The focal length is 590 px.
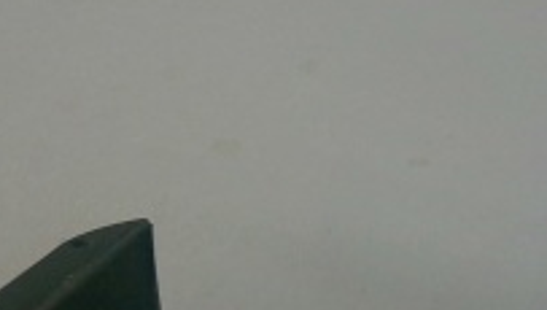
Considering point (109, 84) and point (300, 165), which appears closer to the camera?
point (300, 165)

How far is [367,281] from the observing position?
141 mm

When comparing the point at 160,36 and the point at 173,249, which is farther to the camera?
the point at 160,36

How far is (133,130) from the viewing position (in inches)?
7.80

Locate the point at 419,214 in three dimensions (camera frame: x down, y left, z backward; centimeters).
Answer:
(1.6, -3.9, -15.2)

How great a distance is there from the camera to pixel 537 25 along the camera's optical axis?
19.8 centimetres

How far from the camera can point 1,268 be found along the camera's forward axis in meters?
0.17

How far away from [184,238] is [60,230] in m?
0.04

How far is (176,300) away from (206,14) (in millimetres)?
128

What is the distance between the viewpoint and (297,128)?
18.4cm

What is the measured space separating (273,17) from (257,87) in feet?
0.14

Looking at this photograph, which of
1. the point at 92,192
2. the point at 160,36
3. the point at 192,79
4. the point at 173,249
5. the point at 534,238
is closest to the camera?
the point at 534,238

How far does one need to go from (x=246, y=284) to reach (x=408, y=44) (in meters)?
0.10

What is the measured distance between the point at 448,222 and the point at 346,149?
0.04 meters

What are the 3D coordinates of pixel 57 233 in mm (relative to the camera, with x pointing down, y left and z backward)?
(22, 58, -173)

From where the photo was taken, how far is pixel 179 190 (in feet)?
0.58

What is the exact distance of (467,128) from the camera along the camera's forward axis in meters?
0.17

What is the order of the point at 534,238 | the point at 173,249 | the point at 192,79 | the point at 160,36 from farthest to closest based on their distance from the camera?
the point at 160,36 > the point at 192,79 > the point at 173,249 > the point at 534,238

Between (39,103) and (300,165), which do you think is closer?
(300,165)

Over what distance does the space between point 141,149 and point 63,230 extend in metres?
0.03

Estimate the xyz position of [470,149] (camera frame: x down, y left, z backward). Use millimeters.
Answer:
(-2, -57, -164)

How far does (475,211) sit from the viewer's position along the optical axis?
5.85 inches

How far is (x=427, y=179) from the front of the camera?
0.523 feet
